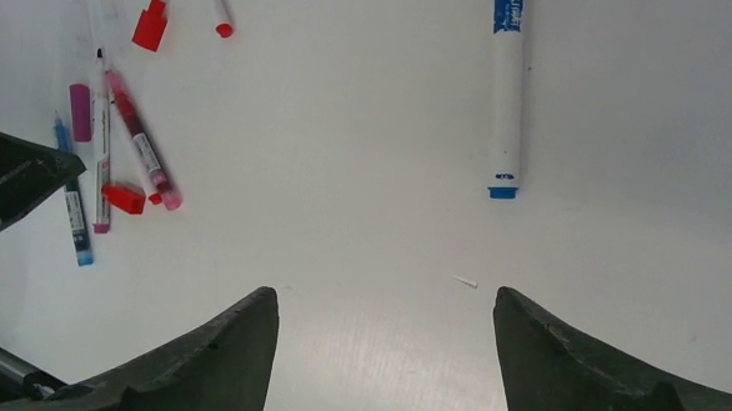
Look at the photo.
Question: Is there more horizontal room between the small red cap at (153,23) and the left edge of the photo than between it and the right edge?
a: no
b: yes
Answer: a

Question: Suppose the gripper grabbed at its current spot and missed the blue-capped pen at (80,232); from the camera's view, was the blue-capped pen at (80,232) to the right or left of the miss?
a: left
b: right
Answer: a

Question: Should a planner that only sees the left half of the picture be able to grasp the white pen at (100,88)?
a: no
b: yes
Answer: b

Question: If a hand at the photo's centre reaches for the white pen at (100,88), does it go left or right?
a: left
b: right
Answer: a

